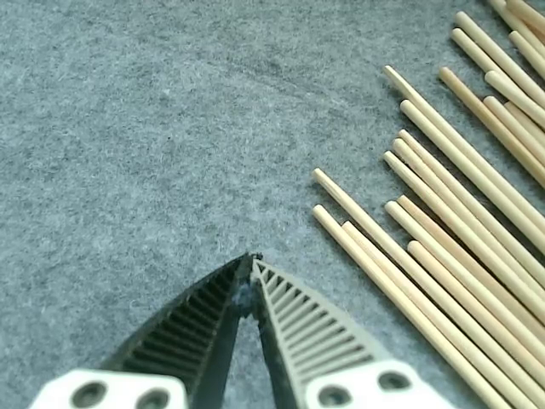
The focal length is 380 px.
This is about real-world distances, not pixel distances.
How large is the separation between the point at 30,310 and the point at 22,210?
49 millimetres

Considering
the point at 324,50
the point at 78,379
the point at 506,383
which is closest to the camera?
the point at 78,379

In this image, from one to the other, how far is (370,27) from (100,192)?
0.536 feet

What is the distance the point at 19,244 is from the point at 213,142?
0.325 feet

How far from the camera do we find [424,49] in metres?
0.200

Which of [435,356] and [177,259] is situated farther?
[177,259]

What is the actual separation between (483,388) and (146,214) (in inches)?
5.96

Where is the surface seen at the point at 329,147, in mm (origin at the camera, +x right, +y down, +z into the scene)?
(27, -28, 183)

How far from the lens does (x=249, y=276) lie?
0.413 ft

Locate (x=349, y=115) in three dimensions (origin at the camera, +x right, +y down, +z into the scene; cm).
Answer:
(3.8, -4.5, 18.9)

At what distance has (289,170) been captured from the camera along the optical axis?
0.180 meters

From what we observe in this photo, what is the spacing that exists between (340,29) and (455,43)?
0.196 feet

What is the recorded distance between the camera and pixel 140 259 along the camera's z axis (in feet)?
0.550

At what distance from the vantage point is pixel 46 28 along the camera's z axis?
22.8 centimetres

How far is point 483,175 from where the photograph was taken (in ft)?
0.547

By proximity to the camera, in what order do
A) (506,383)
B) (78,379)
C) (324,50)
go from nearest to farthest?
(78,379) → (506,383) → (324,50)

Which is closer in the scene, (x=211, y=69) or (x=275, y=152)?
(x=275, y=152)

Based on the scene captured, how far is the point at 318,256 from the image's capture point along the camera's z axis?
0.163m

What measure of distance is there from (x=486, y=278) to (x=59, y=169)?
197mm

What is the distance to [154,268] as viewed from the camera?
16.6 centimetres

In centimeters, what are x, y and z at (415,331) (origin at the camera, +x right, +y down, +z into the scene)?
(5.5, 4.8, 14.9)

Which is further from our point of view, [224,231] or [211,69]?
[211,69]

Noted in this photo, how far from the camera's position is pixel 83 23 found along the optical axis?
0.228 metres
